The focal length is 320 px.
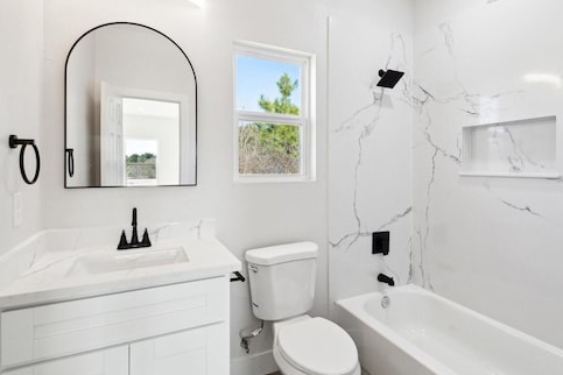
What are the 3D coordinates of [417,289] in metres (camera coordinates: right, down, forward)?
(1.04, 0.77, 2.40)

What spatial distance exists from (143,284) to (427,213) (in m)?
1.93

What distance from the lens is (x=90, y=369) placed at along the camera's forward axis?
120 centimetres

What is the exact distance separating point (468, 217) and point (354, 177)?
774 mm

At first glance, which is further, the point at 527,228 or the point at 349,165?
the point at 349,165

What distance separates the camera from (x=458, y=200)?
81.6 inches

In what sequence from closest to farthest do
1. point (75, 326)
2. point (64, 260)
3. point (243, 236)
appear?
point (75, 326) < point (64, 260) < point (243, 236)

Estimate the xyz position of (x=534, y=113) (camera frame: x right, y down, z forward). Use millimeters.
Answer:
(1363, -398, 1601)

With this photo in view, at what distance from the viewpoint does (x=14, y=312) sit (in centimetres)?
111

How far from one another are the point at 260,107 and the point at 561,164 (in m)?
1.69

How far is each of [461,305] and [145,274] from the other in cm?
196

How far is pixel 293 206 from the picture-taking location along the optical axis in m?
2.08

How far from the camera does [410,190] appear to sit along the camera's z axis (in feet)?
8.00

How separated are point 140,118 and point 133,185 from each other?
354 mm

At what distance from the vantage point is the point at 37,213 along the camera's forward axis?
1.51 meters

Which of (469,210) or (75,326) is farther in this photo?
(469,210)

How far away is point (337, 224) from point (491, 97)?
1.25 m

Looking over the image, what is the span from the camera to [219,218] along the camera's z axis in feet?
6.21

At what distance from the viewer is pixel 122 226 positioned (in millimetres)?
1700

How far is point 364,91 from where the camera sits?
221cm

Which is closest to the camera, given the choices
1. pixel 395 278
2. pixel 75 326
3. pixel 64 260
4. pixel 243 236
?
pixel 75 326

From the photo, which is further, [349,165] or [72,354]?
[349,165]

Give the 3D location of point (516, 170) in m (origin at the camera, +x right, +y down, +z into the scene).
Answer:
(1.36, -0.10, 1.74)
